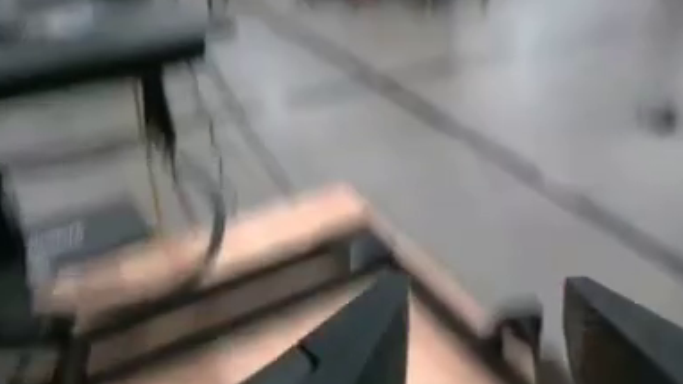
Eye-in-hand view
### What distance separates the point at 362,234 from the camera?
25.4 in.

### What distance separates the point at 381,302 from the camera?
3.6 in.

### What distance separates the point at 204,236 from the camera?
26.7 in.

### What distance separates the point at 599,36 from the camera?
150.4 in.

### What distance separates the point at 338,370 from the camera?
2.7 in.

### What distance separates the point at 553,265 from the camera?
74.7 in.

